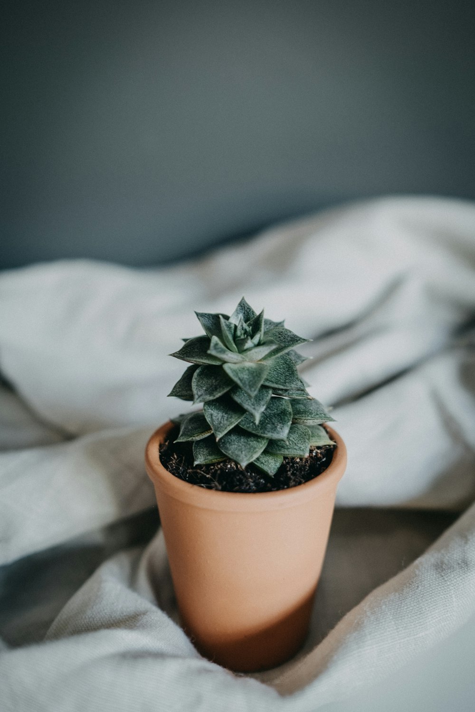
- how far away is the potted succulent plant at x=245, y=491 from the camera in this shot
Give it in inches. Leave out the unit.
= 7.7
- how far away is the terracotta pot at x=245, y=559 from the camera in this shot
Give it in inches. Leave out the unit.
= 7.9
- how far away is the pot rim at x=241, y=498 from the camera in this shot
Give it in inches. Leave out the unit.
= 7.4
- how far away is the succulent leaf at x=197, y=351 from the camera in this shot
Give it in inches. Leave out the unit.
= 7.8
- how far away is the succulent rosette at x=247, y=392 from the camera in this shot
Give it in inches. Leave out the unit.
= 7.4
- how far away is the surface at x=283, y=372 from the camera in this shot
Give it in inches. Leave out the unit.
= 7.9
